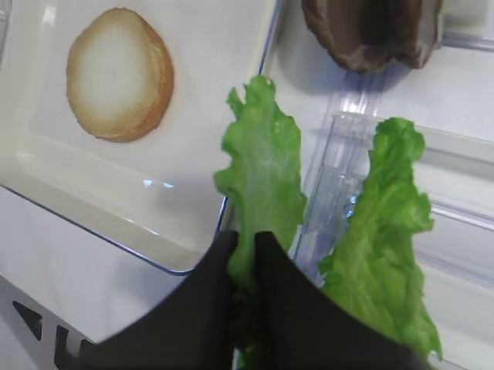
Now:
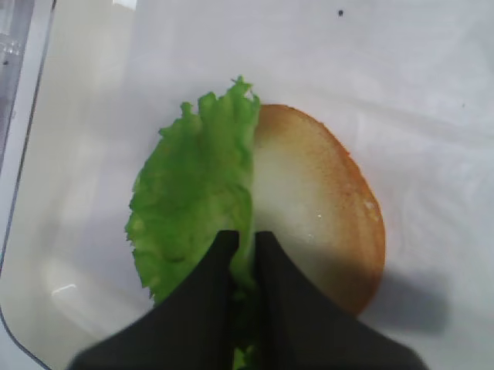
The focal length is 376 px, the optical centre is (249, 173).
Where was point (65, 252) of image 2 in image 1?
[26, 131]
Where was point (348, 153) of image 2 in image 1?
[156, 31]
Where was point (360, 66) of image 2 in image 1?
out of view
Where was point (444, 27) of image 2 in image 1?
out of view
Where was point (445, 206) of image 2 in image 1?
[199, 51]
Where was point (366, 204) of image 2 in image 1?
[157, 49]
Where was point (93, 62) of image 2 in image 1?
[44, 12]
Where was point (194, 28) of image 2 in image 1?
out of view
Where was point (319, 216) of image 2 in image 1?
[138, 59]
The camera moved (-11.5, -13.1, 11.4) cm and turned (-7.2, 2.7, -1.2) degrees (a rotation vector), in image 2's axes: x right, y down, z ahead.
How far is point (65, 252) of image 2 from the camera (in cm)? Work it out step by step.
Match in image 1: (26, 131)
Lens distortion: small
Without the rotation = (26, 131) rotated by (7.2, -2.7, 1.2) degrees = (-3, 75)
Disparity in y = 75 − 252 = -177 px
Pixels from centre = 75 − 173 = -98 px
Depth = (focal length × move down − pixels from centre × move ahead) / disparity = (376 × (-13.1) − (-98) × 11.4) / (-177) = (-4925.6 − (-1117.2)) / (-177) = -3808.4 / (-177) = 21.5 cm
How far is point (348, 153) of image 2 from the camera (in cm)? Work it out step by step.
Match in image 1: (156, 31)
Lens distortion: small
Without the rotation = (156, 31) rotated by (7.2, -2.7, 1.2) degrees = (135, -31)
Disparity in x = 135 − 348 = -213 px
Pixels from centre = 135 − 249 = -114 px
Depth = (focal length × move right − pixels from centre × move ahead) / disparity = (376 × (-11.5) − (-114) × 11.4) / (-213) = (-4324 − (-1299.6)) / (-213) = -3024.4 / (-213) = 14.2 cm
